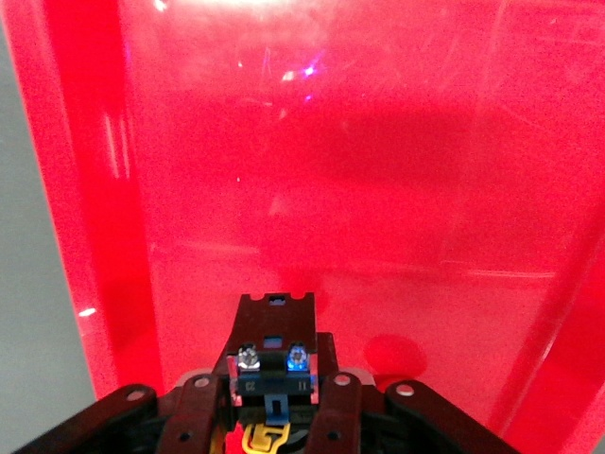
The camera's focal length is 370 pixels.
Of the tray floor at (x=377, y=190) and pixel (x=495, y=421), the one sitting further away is pixel (x=495, y=421).
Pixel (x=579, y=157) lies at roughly 151 millimeters from the camera.
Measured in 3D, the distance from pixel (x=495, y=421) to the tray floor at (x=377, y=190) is 171 millimeters.
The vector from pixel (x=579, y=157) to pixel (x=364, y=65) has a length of 98 millimeters.
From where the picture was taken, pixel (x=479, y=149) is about 152 millimeters away.
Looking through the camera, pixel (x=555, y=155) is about 151 millimeters away.
